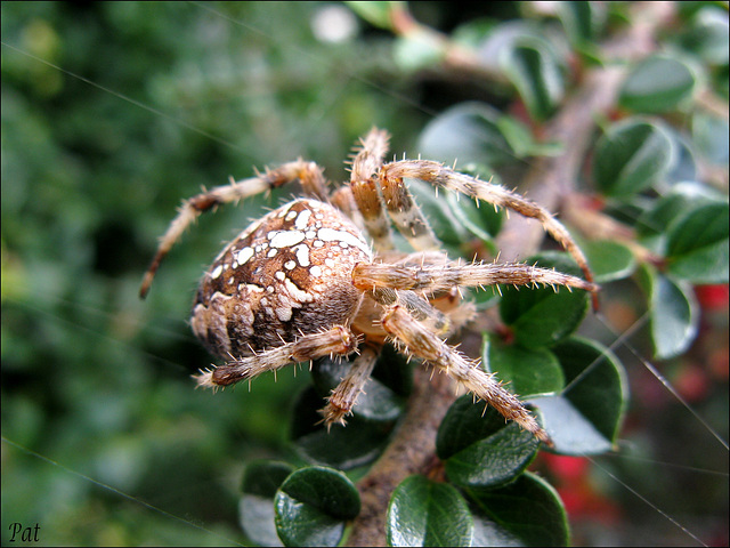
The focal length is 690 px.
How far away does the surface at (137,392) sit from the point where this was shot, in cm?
7.8 centimeters.
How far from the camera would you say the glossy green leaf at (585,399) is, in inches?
1.8 inches.
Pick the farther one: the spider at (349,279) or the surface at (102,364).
The surface at (102,364).
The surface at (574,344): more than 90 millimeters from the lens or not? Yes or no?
No.
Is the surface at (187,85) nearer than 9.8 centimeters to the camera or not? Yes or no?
Yes.
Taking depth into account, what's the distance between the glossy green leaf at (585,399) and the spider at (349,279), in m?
0.019 meters.
